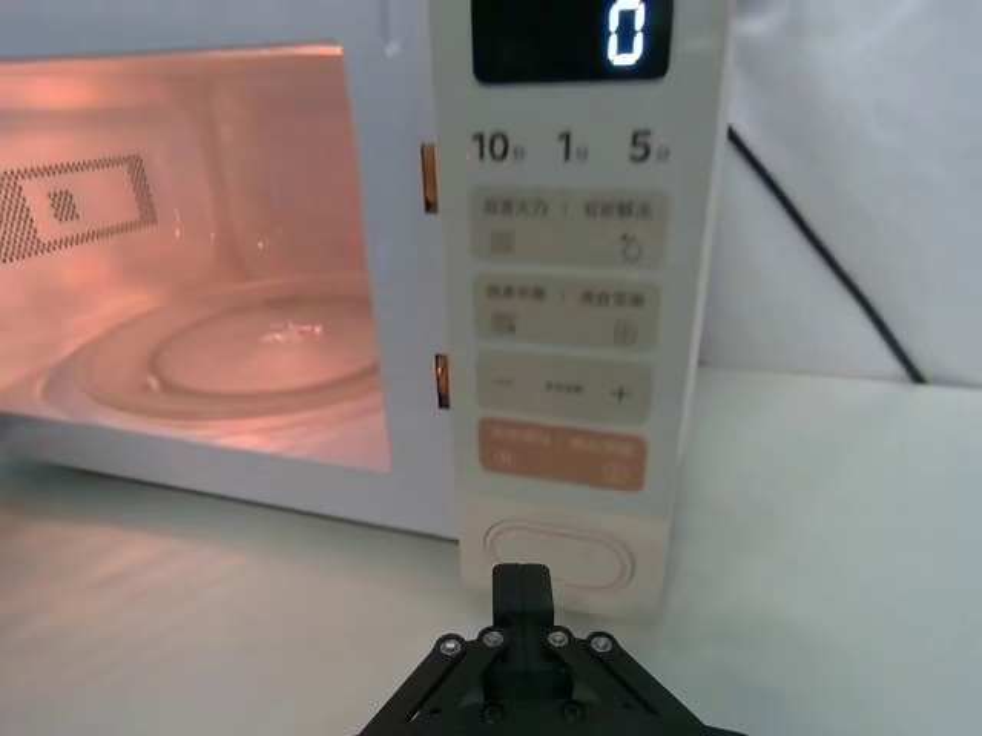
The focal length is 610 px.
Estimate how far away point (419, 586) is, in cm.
27.8
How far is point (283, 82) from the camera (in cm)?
49.7
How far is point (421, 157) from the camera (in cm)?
18.6
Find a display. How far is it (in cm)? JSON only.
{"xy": [571, 36], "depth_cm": 15.9}
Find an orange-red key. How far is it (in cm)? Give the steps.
Pixel: (562, 454)
Endpoints: (480, 442), (645, 466)
Size in pixels = √((645 - 480)² + (466 - 442)²) = 167 px
Actual size ≈ 5.9 cm
Depth = focal length · actual size / size in pixels = 610 · 5.9 / 167 = 21.6 cm
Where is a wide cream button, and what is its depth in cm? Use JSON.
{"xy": [562, 555], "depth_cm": 23.5}
